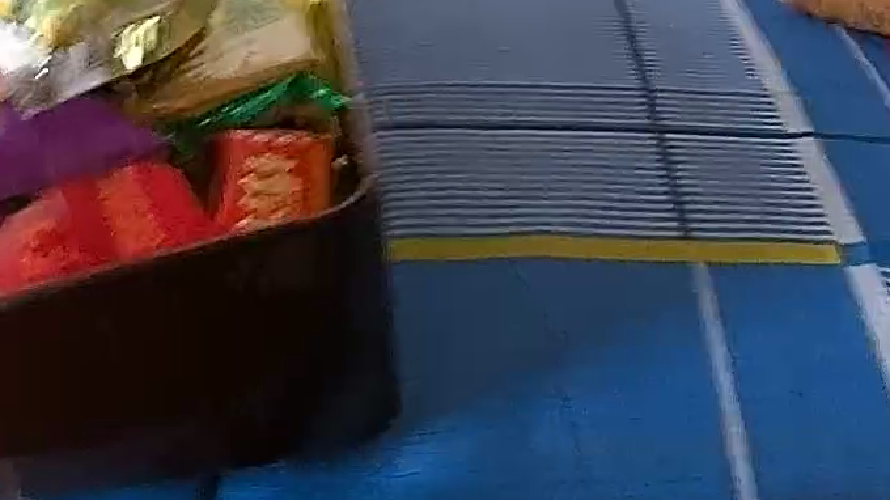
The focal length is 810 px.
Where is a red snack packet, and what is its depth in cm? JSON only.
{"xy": [266, 179], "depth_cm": 15.4}
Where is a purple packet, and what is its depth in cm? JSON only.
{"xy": [18, 156], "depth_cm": 15.0}
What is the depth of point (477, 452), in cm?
14.0
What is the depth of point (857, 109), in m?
0.22
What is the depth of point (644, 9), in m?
0.26
